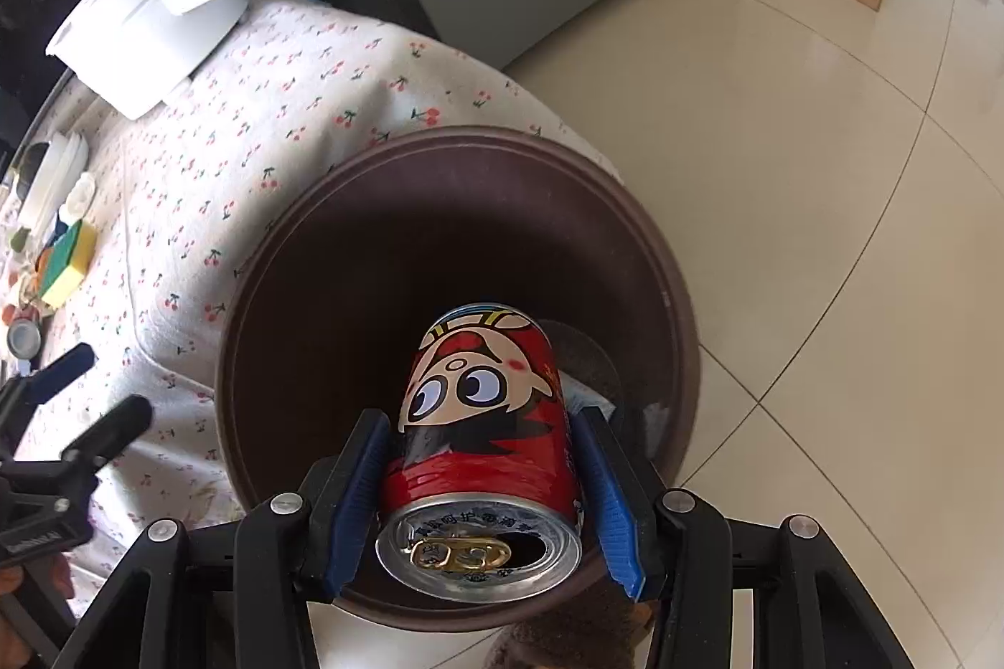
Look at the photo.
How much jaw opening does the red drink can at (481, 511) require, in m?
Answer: 0.041m.
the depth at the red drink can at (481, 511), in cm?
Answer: 8.4cm.
